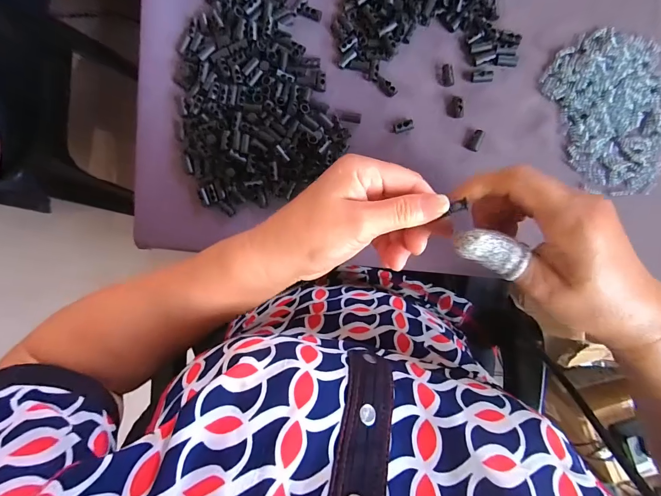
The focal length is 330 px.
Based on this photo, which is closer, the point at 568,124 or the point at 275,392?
the point at 275,392

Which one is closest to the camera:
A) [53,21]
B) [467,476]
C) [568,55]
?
[467,476]

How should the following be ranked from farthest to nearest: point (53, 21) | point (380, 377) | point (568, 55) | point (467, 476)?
point (53, 21), point (568, 55), point (380, 377), point (467, 476)

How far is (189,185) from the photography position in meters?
0.335

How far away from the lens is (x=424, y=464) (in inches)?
7.33

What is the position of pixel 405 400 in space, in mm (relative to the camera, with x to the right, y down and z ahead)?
(46, 94, 206)

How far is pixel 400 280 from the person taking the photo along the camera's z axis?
0.400 metres

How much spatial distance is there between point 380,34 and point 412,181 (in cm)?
17.1

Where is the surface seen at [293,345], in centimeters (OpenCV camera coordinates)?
(-2.4, 6.4, 21.7)

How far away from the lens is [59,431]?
0.607 ft

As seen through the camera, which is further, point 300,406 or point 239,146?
point 239,146

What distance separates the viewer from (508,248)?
20.0 centimetres

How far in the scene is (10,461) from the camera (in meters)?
0.168

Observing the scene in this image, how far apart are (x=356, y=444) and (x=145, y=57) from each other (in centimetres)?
38.6

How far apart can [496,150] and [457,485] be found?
263 millimetres

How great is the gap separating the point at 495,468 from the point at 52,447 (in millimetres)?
238

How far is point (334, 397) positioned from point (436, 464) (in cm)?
6.5

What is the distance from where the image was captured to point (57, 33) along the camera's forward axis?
0.579 metres

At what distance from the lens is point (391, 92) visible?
0.311 meters

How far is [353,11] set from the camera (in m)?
0.302

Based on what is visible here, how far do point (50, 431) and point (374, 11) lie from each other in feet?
1.264

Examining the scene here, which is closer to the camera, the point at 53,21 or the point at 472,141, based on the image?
the point at 472,141

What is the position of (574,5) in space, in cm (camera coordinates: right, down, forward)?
(21.7, -21.5, 29.3)
